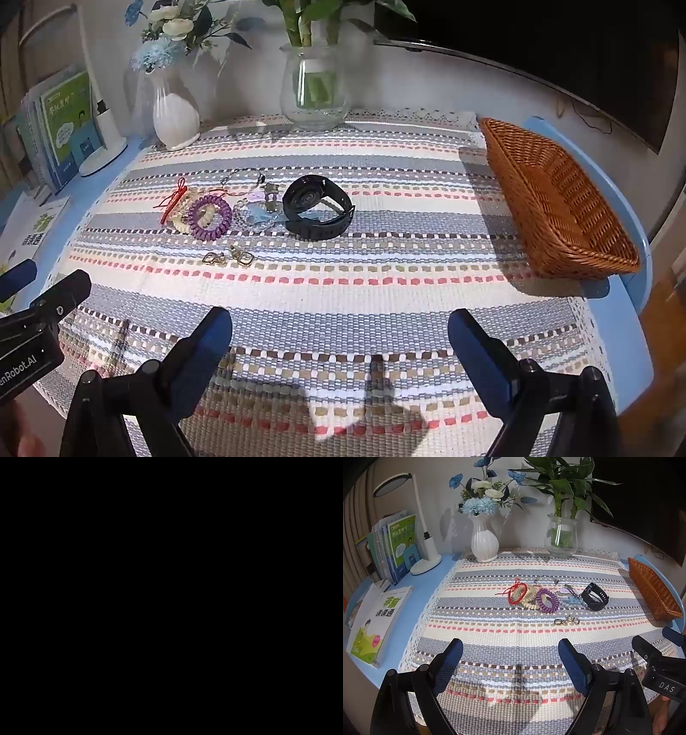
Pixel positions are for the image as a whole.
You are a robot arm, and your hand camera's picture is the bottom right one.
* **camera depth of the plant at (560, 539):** 0.398 m
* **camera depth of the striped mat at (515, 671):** 0.183 m
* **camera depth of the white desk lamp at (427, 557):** 0.513 m
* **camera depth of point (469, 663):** 0.192 m
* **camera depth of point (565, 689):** 0.154 m
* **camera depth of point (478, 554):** 0.412 m
